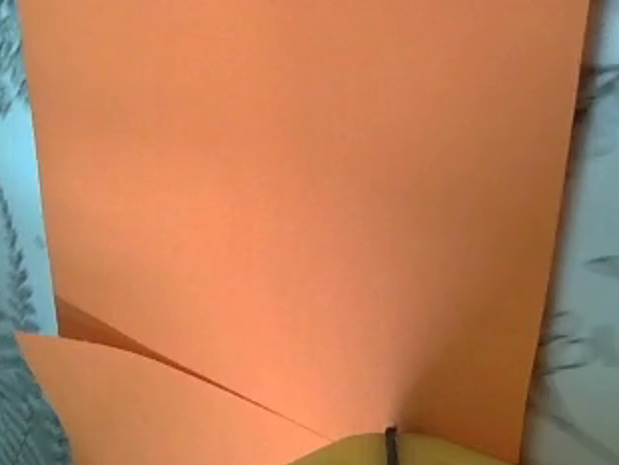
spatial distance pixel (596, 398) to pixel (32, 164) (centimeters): 11
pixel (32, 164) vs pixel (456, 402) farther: pixel (32, 164)
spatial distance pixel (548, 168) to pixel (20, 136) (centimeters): 11
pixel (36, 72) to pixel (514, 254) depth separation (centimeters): 6
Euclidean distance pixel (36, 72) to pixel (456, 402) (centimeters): 9
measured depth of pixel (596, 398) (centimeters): 7
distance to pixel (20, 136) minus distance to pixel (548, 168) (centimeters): 8
